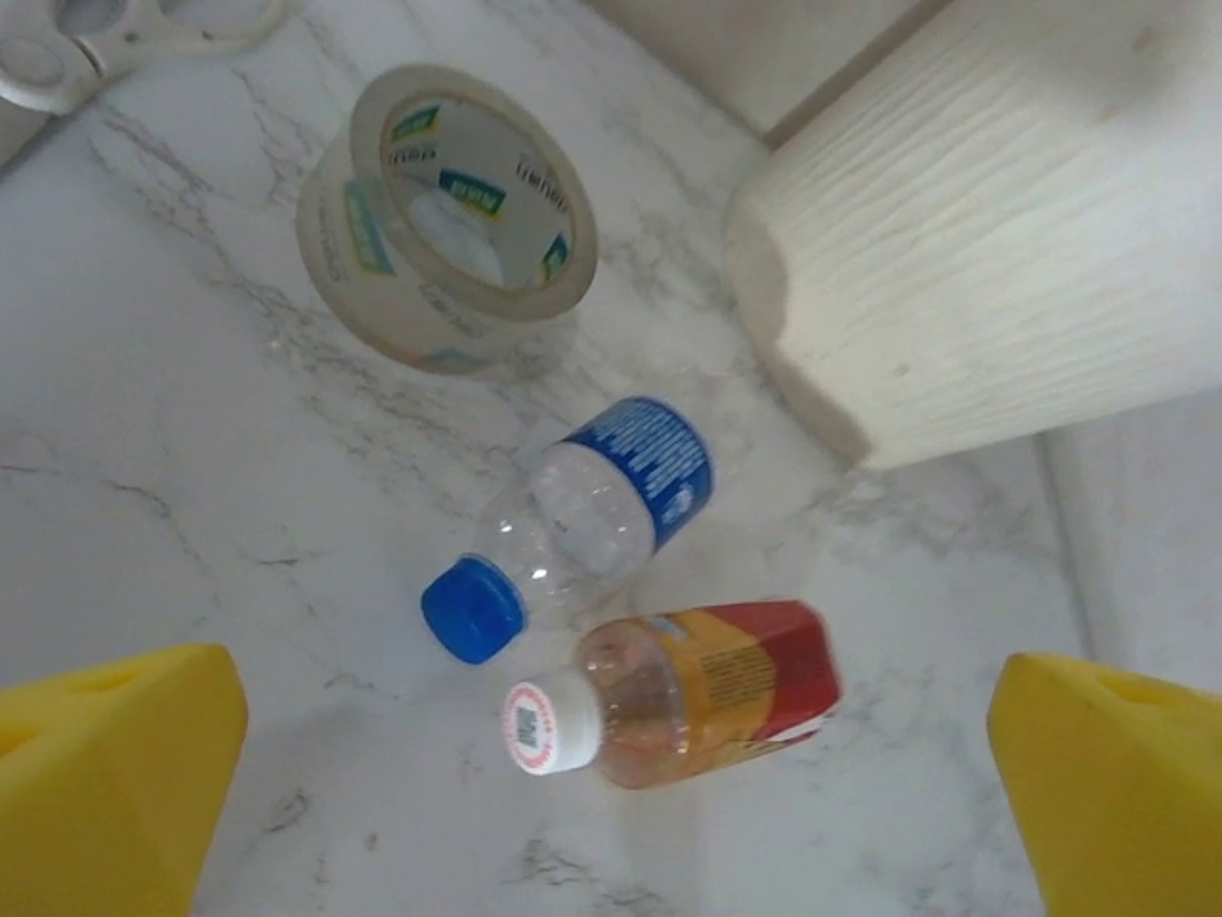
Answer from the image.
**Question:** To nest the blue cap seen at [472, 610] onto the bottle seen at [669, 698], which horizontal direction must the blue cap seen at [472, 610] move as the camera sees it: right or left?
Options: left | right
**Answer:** right

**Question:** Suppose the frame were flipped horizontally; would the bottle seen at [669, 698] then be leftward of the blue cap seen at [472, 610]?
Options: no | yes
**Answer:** yes

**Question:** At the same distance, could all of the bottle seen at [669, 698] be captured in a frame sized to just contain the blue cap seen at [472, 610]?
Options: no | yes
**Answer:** no

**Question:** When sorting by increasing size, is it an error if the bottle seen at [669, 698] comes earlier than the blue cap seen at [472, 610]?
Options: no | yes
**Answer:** yes

